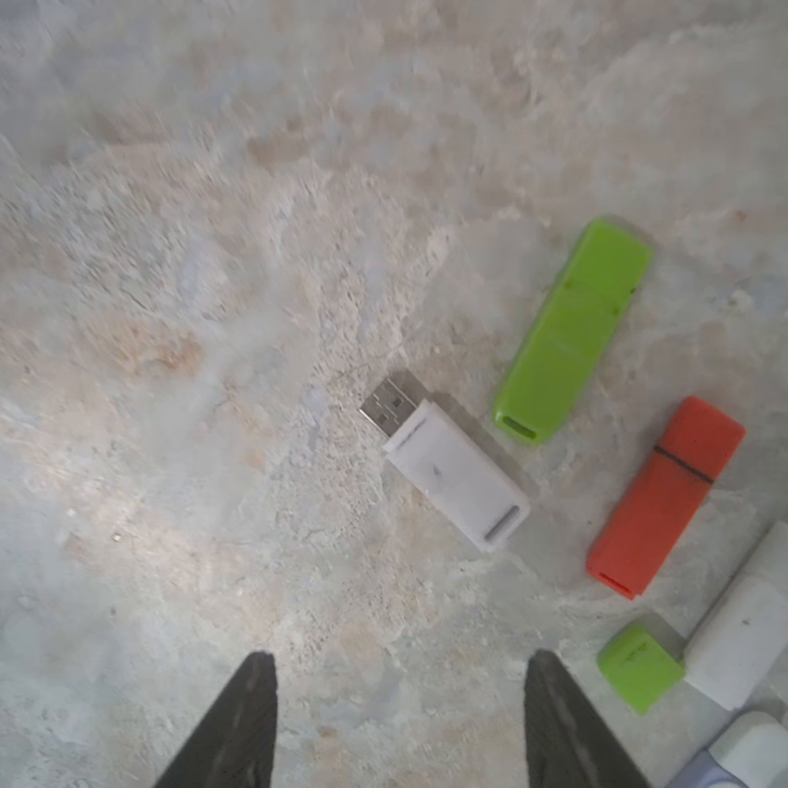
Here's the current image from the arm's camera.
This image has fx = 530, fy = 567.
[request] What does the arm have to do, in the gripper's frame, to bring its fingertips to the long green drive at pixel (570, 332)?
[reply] 4.6cm to the right, 3.1cm up and 7.2cm forward
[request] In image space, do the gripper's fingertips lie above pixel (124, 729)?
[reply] yes
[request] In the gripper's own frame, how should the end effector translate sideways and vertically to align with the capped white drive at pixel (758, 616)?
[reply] 10.4cm to the right and 4.2cm down
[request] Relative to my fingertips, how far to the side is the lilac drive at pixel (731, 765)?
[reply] 9.9cm to the right
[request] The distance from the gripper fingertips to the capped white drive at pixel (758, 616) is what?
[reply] 12.1cm
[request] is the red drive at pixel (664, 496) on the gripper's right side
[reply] yes
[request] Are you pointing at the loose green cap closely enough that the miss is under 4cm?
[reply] no
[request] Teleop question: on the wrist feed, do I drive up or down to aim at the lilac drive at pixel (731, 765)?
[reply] down
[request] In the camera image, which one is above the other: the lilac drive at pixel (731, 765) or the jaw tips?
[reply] the jaw tips
